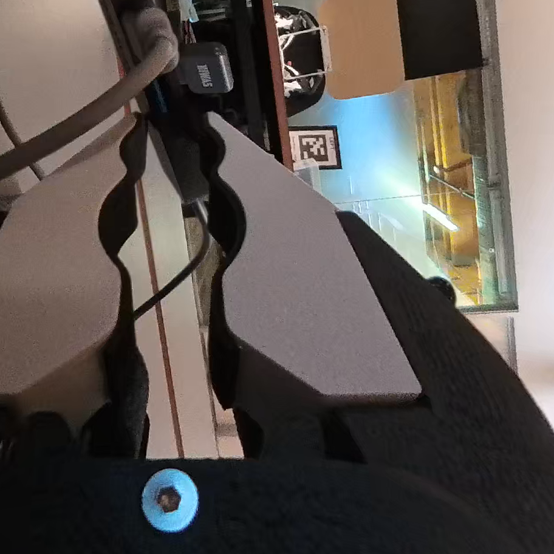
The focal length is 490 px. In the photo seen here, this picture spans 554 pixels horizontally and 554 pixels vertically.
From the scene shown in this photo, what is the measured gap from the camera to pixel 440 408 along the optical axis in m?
0.074

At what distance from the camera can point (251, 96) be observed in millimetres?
1566

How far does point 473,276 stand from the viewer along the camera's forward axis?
4275mm

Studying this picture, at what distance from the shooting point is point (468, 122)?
3.848 meters

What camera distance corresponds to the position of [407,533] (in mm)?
59

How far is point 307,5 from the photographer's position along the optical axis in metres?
3.448

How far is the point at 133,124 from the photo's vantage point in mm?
116

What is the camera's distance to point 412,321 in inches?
3.25

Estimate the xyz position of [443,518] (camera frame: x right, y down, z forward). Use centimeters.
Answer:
(1.5, 2.2, 6.1)

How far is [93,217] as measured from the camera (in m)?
0.088
